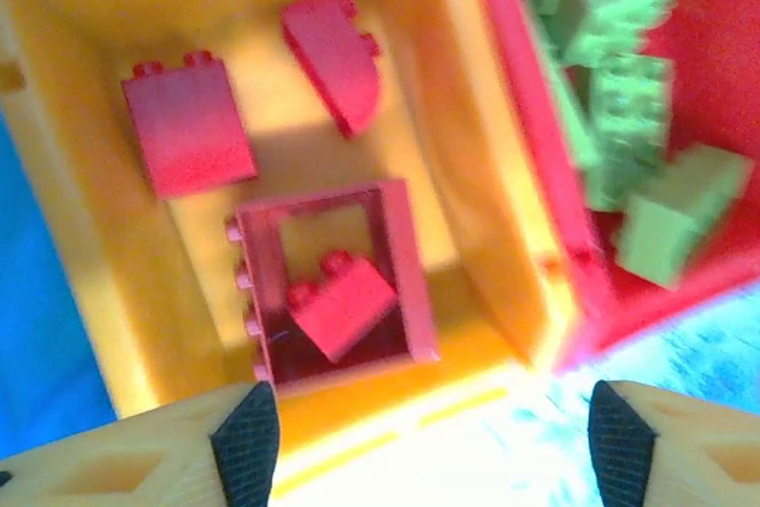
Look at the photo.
In terms of distance from the camera, is the yellow bin @ (50, 178) closer or farther than the small red brick @ (341, 300)?

closer

I need the red bin @ (730, 6) at the yellow bin @ (50, 178). Do I move it left or right in the picture?

left

Would getting the red bin @ (730, 6) to the yellow bin @ (50, 178) involve moving it closer to the camera or farther from the camera?

closer

The yellow bin @ (50, 178) is fixed in place; which horizontal direction should the small red brick @ (341, 300) be shifted to reach it?

left

Based on this camera view, which vertical direction (down or up) decreases the gripper's distance from the red bin @ (730, 6)?

up

To get the yellow bin @ (50, 178) to the small red brick @ (341, 300), which way does it have to go in the frame: down or up?

down

